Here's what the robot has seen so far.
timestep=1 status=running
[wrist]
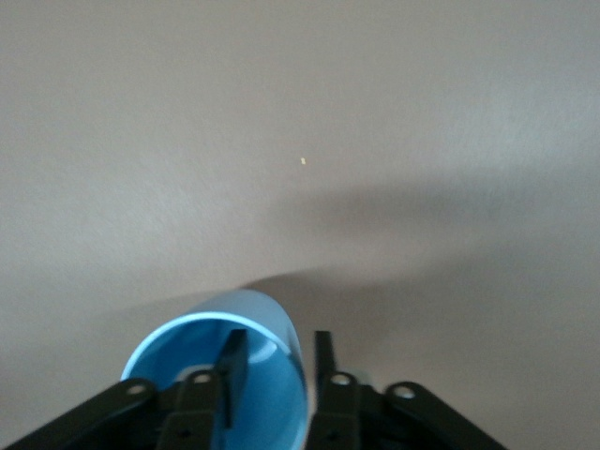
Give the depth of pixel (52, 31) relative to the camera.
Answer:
Approximately 238 mm
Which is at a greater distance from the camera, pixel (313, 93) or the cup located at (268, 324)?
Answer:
Pixel (313, 93)
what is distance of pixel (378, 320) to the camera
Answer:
Approximately 251 mm
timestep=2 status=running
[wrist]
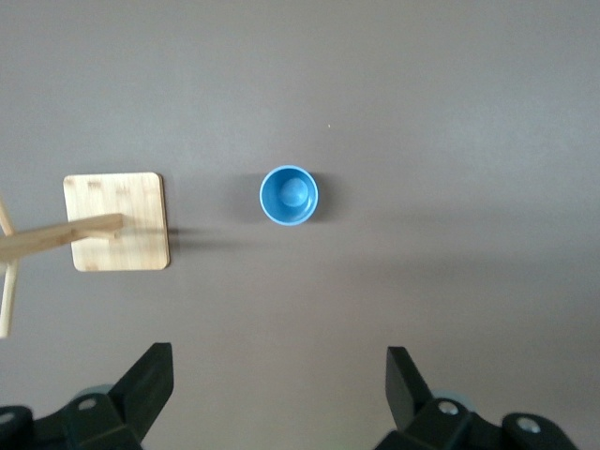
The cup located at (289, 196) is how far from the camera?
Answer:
Approximately 580 mm
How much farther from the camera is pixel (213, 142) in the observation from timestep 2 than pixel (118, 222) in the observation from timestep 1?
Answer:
338 mm
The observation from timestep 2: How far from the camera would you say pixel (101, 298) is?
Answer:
Approximately 626 mm
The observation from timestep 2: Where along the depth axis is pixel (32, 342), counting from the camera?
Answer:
Approximately 641 mm
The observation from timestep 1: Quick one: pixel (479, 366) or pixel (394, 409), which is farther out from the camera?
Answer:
Pixel (479, 366)
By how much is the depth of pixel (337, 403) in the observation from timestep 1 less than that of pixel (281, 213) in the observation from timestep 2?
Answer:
442 mm
